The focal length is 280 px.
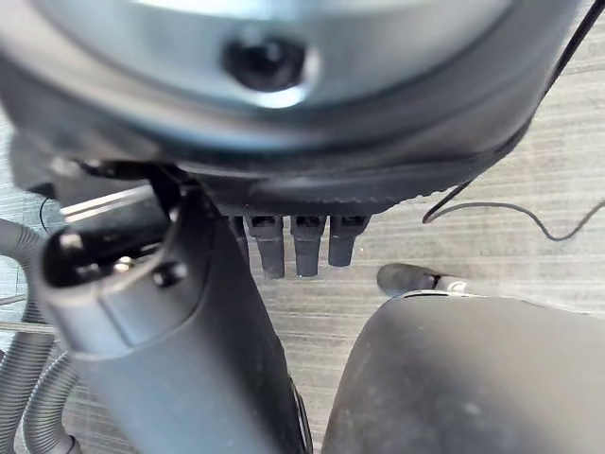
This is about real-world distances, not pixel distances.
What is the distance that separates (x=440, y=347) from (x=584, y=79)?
70.7 centimetres

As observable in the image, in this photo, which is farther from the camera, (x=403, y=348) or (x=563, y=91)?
(x=563, y=91)

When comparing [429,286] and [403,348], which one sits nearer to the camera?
[403,348]

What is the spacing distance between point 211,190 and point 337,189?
0.098 ft

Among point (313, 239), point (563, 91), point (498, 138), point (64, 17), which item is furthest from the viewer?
point (563, 91)

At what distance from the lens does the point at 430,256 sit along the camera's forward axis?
57.9 centimetres

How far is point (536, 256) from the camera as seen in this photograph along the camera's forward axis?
20.66 inches

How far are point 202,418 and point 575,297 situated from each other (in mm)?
683

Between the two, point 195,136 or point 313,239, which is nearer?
point 195,136

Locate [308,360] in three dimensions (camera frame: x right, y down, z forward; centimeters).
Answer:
(1.6, 29.3, 67.4)

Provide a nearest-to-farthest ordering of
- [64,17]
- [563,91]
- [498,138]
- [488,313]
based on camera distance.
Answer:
[64,17] → [498,138] → [488,313] → [563,91]

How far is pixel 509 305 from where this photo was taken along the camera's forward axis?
0.312 ft

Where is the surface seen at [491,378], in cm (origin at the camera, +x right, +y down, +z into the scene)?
(4.0, 3.0, 6.1)

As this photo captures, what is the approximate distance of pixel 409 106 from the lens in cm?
5.1

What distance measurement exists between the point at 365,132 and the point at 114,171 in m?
0.05

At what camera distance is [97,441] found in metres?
0.77

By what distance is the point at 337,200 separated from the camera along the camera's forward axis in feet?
0.24

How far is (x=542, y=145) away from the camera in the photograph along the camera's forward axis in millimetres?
523

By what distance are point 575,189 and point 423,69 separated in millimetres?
656

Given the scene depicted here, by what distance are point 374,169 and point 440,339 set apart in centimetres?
4.8

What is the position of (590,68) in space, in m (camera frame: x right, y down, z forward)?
(0.514, -0.300, 0.496)

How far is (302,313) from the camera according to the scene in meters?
0.68

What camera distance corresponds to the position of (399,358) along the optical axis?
7.3 centimetres
